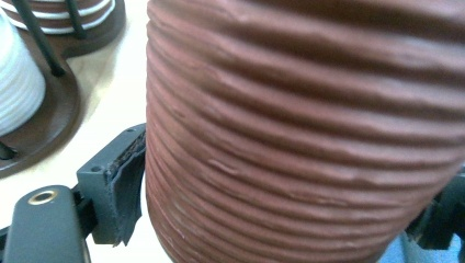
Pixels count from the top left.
[request] So how far away from us is the cup rack @ 42,128 in this picture? I need it in cm. Round it. Say it as you would aloud.
[reply] Fifteen centimetres
[request] How far off is the surface at 80,27 from whoever took this picture? I need it in cm. Round it. Say it as you would aloud.
[reply] Eighteen centimetres
[request] Not the pixel distance, the real one: how far is the surface at 11,61 from the cup rack @ 42,128? I need it in cm. Round it. Say it as you would aloud.
[reply] Five centimetres
[request] Is the surface at 69,194 more in the foreground than the surface at 11,61?
[reply] Yes
[request] Camera distance of the surface at 107,20? I need it in cm. Round it. Say it as you would aloud.
[reply] Twenty centimetres
[request] Find the distance between the surface at 172,132 and the camera. I need it in cm. Round it. Say it as you would aloud.
[reply] Five centimetres
[request] Depth to the surface at 408,27, please. I need it in cm. Round it. Say it as you would aloud.
[reply] Three centimetres
[request] Depth to the surface at 83,22, please. I need it in cm. Round it. Say it as you would aloud.
[reply] Eighteen centimetres
